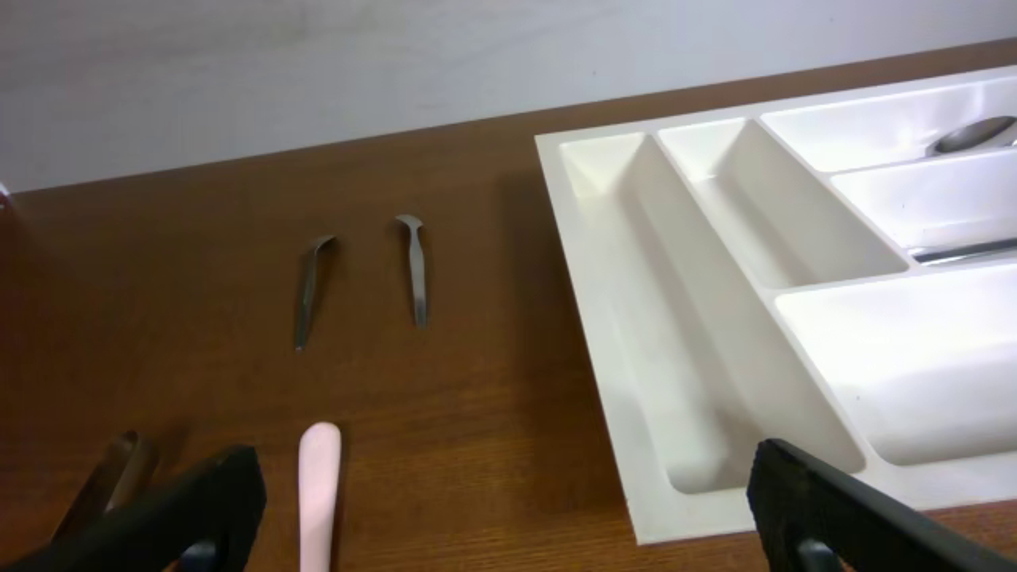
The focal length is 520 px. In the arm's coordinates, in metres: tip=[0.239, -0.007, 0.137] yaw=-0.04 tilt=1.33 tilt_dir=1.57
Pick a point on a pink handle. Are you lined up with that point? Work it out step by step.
Pink handle: at (320, 479)
Where the gripper would land if lowered straight down: below the image
Gap right in the image ≈ -0.113 m
Gap up in the image ≈ 0.084 m
Image right, in the arm's axes = (cos(yaw), sin(yaw)) = (cos(-0.04), sin(-0.04)) = (0.999, -0.040)
Image up, in the arm's axes = (-sin(yaw), cos(yaw)) = (0.040, 0.999)
Move = gap right × image right + gap up × image up = -0.113 × (0.999, -0.040) + 0.084 × (0.040, 0.999) = (-0.110, 0.088) m
Goal = tip + move = (0.239, -0.007) + (-0.110, 0.088) = (0.129, 0.081) m
Distance to move = √((-0.110)² + 0.088²) = 0.141 m
Lined up (within 0.02 m)? 0.141 ≥ 0.02, so no
